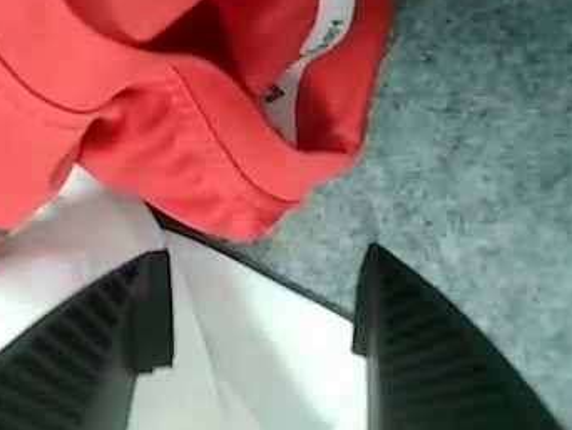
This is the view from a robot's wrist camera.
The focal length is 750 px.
Q1. which one closer to camera, the spot at column 367, row 241 or the white shirt at column 17, row 300?
A1. white shirt at column 17, row 300

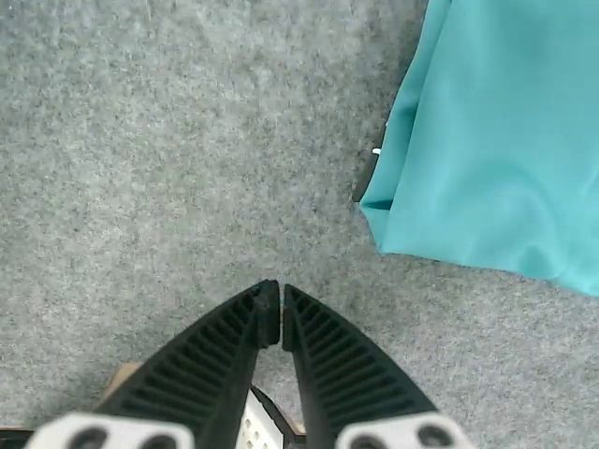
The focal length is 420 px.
Q2. which one closer to camera, the spot at column 250, row 217 or the teal shirt at column 497, row 141?
A2. teal shirt at column 497, row 141

